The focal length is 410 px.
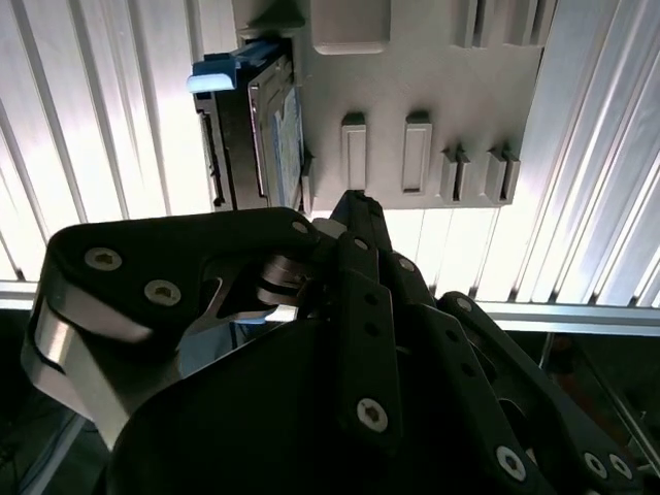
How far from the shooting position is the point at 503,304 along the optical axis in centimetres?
39.5

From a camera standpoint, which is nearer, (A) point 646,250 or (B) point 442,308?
(B) point 442,308

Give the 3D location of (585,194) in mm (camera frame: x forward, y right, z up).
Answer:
(333, 211, 42)

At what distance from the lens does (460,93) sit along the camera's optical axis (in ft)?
0.95

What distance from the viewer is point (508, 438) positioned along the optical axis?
7.2 cm

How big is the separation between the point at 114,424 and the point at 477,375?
70 millimetres

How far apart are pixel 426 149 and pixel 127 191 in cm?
24.7

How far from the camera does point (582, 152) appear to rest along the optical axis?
0.32m

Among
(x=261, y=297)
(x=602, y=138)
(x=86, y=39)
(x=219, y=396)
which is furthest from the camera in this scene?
(x=602, y=138)

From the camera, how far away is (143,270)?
78mm

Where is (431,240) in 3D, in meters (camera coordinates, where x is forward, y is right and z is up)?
(0.361, 0.090, 0.004)

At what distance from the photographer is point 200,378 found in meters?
0.07

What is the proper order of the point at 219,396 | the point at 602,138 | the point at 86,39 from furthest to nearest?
the point at 602,138, the point at 86,39, the point at 219,396

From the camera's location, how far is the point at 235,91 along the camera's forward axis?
0.15 m

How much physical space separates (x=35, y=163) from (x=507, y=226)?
39.8cm

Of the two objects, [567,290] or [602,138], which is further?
[567,290]

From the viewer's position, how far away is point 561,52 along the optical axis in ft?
0.92

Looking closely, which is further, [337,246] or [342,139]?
[342,139]

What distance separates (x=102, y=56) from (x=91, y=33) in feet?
0.05

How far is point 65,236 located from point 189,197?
0.914ft

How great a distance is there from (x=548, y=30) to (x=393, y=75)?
0.10 m

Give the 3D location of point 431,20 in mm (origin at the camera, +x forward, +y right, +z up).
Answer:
(267, 67, 148)

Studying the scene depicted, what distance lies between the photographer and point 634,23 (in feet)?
0.88
